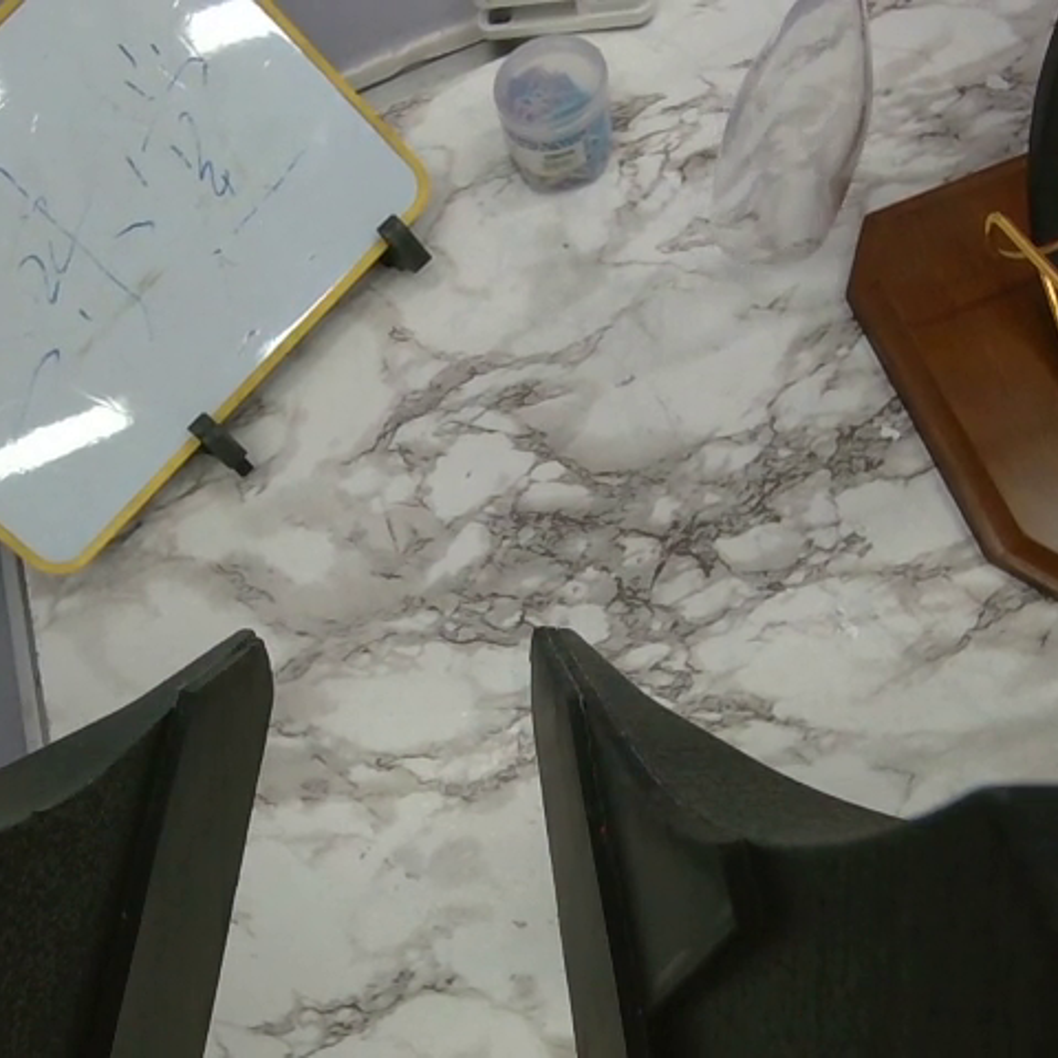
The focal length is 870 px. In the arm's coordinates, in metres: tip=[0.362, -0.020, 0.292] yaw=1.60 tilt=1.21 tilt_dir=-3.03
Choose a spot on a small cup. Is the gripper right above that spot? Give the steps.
Small cup: pixel (552, 82)
Where the gripper would land: (550, 763)
Error right in the image ≈ 0.025 m
Error up in the image ≈ 0.337 m
Image right, in the arm's axes = (cos(yaw), sin(yaw)) = (cos(1.60), sin(1.60)) = (-0.029, 1.000)
Image up, in the arm's axes = (-sin(yaw), cos(yaw)) = (-1.000, -0.029)
Move = error right × image right + error up × image up = 0.025 × (-0.029, 1.000) + 0.337 × (-1.000, -0.029) = (-0.338, 0.015) m
New position = tip + move = (0.362, -0.020) + (-0.338, 0.015) = (0.024, -0.005) m
Length of the move = √((-0.338)² + 0.015²) = 0.338 m
Lined up (within 0.02 m)? 0.338 ≥ 0.02, so no
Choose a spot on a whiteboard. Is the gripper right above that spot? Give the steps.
Whiteboard: pixel (115, 208)
Where the gripper would land: (550, 763)
Error right in the image ≈ -0.199 m
Error up in the image ≈ 0.273 m
Image right, in the arm's axes = (cos(yaw), sin(yaw)) = (cos(1.60), sin(1.60)) = (-0.029, 1.000)
Image up, in the arm's axes = (-sin(yaw), cos(yaw)) = (-1.000, -0.029)
Move = error right × image right + error up × image up = -0.199 × (-0.029, 1.000) + 0.273 × (-1.000, -0.029) = (-0.267, -0.207) m
New position = tip + move = (0.362, -0.020) + (-0.267, -0.207) = (0.095, -0.227) m
Length of the move = √((-0.267)² + (-0.207)²) = 0.338 m
Lined up (within 0.02 m)? 0.338 ≥ 0.02, so no
